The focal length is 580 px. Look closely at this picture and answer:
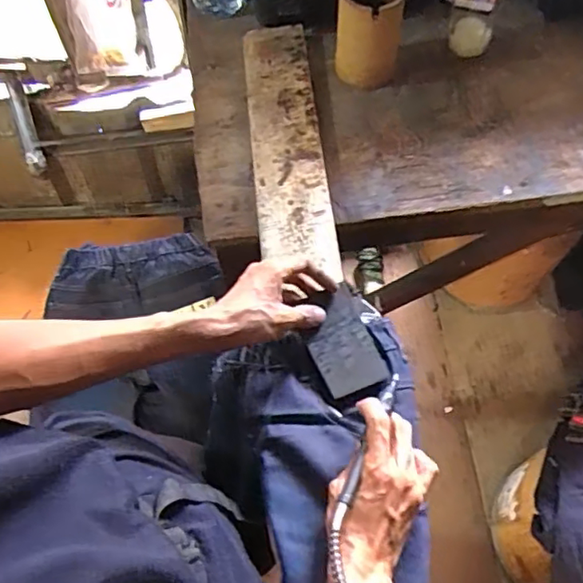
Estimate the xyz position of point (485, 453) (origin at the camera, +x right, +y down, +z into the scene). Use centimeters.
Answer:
(50.8, 42.3, 152.6)

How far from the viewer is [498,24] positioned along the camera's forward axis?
0.936 metres

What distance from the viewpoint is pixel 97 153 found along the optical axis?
165.9 cm

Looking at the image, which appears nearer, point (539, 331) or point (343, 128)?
point (343, 128)

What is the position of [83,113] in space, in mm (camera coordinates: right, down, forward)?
(-570, -489, 1599)

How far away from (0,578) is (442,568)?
1350 millimetres

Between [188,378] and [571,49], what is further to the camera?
[188,378]

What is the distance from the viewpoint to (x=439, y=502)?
4.924 ft

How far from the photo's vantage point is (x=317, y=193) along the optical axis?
2.602 feet

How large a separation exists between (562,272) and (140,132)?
1.299 m

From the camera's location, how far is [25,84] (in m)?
1.562

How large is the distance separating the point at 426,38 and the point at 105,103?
38.89 inches

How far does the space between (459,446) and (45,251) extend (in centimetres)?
145.7

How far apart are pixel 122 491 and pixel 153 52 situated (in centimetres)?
134.5

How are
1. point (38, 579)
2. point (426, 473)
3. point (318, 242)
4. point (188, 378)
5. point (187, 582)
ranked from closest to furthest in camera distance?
point (38, 579), point (187, 582), point (426, 473), point (318, 242), point (188, 378)

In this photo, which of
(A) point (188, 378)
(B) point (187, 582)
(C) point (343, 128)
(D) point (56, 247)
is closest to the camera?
(B) point (187, 582)

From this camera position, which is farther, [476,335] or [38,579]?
[476,335]

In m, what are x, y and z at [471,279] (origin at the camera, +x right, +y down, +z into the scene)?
(0.476, -0.033, 1.545)

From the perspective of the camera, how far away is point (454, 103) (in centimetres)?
89.0

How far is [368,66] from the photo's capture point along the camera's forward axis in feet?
2.933

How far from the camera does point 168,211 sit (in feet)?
6.224

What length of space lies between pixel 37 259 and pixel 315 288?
1.611m

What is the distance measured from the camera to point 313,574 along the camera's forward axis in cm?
55.2
